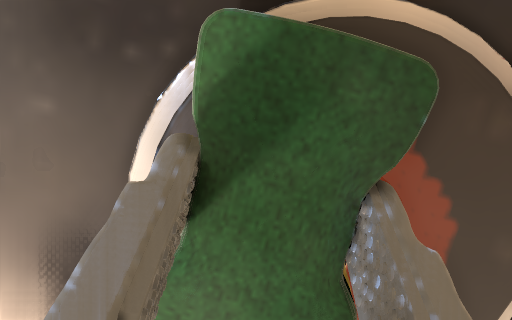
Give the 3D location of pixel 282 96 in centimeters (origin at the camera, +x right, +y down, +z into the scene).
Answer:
(0.7, -1.7, 11.5)

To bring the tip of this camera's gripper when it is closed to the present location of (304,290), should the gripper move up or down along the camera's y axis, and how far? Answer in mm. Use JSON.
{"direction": "down", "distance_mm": 34}

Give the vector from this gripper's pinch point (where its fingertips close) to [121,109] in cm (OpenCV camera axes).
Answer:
(-5.4, -2.2, 0.9)

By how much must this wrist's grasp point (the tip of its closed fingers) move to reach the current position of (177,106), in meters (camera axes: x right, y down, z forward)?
(-0.033, -0.022, 0.004)

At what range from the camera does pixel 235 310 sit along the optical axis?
5.04 inches

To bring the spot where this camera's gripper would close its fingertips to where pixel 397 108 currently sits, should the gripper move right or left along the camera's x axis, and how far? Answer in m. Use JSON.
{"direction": "right", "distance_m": 0.031}

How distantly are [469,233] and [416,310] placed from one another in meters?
0.087

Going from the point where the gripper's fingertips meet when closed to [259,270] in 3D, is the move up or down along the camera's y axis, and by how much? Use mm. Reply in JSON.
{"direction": "down", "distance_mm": 28}

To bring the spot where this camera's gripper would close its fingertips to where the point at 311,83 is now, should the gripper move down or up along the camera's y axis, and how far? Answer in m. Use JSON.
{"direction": "up", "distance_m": 0.024}

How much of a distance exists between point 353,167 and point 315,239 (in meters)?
0.023

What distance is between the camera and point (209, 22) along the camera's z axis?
111mm

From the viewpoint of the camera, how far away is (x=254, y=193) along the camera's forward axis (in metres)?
0.121

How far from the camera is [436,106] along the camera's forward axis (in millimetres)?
149

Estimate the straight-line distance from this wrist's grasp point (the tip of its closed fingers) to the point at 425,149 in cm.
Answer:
5.3

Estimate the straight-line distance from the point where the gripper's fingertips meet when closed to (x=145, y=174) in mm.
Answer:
46

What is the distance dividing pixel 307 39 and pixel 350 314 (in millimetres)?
80

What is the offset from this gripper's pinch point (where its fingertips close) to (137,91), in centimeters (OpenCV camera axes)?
(-4.8, -2.8, 0.7)

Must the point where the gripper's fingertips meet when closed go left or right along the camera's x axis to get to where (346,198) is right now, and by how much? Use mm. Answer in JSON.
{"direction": "right", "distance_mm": 19}

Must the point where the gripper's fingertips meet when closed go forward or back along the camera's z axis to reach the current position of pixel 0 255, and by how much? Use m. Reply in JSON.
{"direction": "forward", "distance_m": 0.019}

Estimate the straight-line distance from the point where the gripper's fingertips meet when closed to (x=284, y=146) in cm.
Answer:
2.9
